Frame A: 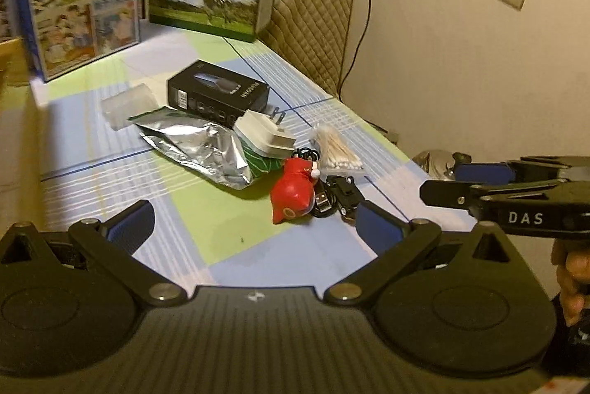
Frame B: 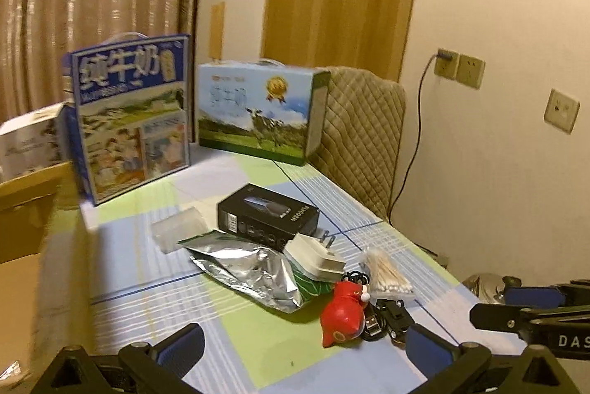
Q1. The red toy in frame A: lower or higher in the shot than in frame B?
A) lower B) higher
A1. B

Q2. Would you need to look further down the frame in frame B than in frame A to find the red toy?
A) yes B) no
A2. A

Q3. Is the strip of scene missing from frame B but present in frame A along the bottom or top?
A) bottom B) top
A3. A

